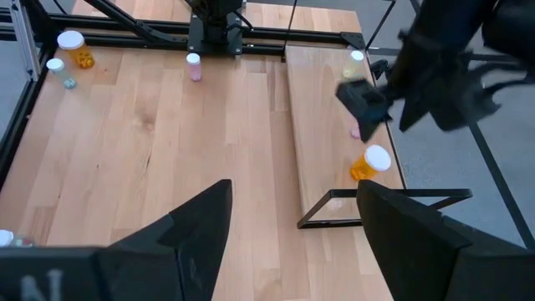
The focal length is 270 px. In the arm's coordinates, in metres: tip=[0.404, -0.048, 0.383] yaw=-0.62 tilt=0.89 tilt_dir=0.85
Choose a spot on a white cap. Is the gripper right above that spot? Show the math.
White cap: pixel (376, 155)
Where the gripper would land: (244, 276)
Offset right in the image ≈ 0.205 m
Offset up in the image ≈ 0.173 m
Image right, in the arm's axes = (cos(yaw), sin(yaw)) = (cos(-0.62), sin(-0.62)) = (0.814, -0.581)
Image up, in the arm's axes = (-sin(yaw), cos(yaw)) = (0.581, 0.814)
Move = offset right × image right + offset up × image up = 0.205 × (0.814, -0.581) + 0.173 × (0.581, 0.814) = (0.267, 0.022) m
Goal = tip + move = (0.404, -0.048) + (0.267, 0.022) = (0.671, -0.026) m
Length of the move = √(0.267² + 0.022²) = 0.268 m
Lined up (within 0.02 m)? 0.268 ≥ 0.02, so no
